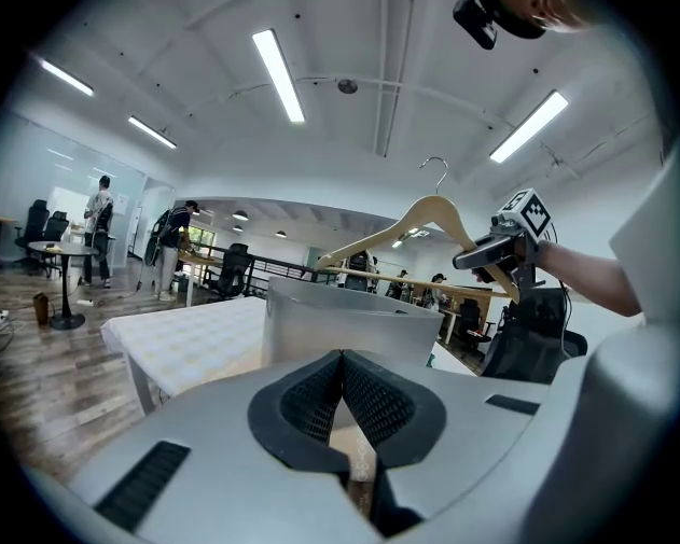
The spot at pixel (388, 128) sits 233 cm from the camera.
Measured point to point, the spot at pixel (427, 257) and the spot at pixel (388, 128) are 420 cm apart.
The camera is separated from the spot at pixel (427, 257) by 527 cm.
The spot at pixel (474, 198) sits 289 cm from the camera.
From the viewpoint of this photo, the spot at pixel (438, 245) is 519 cm away.
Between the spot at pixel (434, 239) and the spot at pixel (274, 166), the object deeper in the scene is the spot at pixel (434, 239).
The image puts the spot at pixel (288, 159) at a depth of 334 cm.
